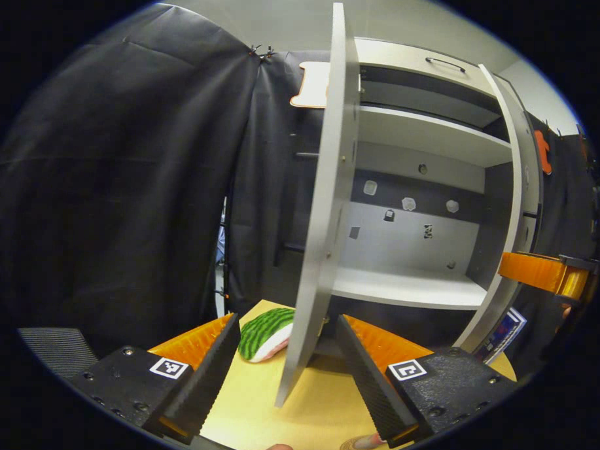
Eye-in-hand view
Question: What's farther from the viewpoint: the point at (260, 375) or the point at (193, 110)?
Answer: the point at (193, 110)

Question: Which is more close to camera, the point at (288, 86) or the point at (276, 346)?
Answer: the point at (276, 346)

Question: Which of these two is further from the camera: the point at (187, 208), the point at (279, 355)?
Answer: the point at (187, 208)

